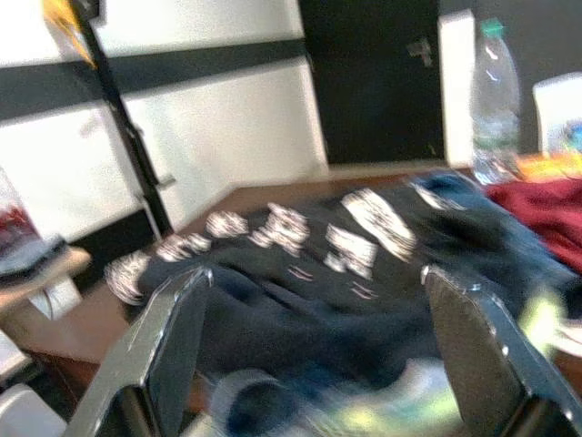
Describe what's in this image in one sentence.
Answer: A blurry view between two dark gripper fingers of a brown table piled with clothes, with a clear plastic bottle at the back and a dark door and pale walls behind.
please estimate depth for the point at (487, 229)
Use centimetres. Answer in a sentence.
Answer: That's 26.1 centimetres.
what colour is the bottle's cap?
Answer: Green
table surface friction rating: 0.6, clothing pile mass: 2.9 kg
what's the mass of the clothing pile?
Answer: 2.9 kg
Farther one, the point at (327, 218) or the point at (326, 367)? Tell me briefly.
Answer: Looks like the point at (327, 218).
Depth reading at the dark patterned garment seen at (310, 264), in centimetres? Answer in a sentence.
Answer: The depth is 26.5 centimetres.
